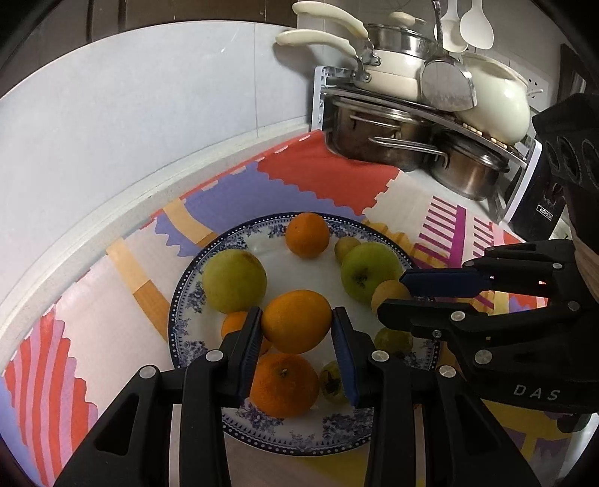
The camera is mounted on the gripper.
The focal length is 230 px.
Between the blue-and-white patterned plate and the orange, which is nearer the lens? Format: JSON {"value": "orange"}
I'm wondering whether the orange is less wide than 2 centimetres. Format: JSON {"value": false}
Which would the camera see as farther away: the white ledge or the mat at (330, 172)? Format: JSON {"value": "mat"}
